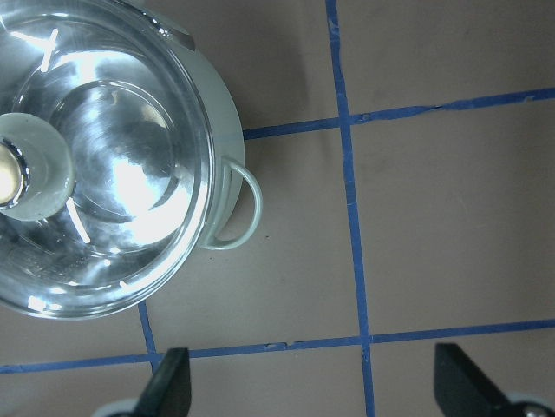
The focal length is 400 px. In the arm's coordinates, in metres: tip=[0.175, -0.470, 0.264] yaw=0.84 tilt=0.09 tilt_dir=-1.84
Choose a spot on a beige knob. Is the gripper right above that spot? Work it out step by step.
Beige knob: pixel (10, 168)
Spot straight below the gripper: (312, 230)
Gap right in the image ~ -0.172 m
Gap up in the image ~ 0.073 m
Image right, in the arm's axes = (cos(yaw), sin(yaw)) = (cos(0.84), sin(0.84)) = (0.667, 0.745)
Image up, in the arm's axes = (-sin(yaw), cos(yaw)) = (-0.745, 0.667)
Move = gap right * image right + gap up * image up = -0.172 * (0.667, 0.745) + 0.073 * (-0.745, 0.667) = (-0.169, -0.079) m
New position = tip + move = (0.175, -0.470) + (-0.169, -0.079) = (0.006, -0.549) m
Distance to move = sqrt((-0.169)**2 + (-0.079)**2) = 0.187 m
Lined up (within 0.02 m)? 0.187 >= 0.02, so no
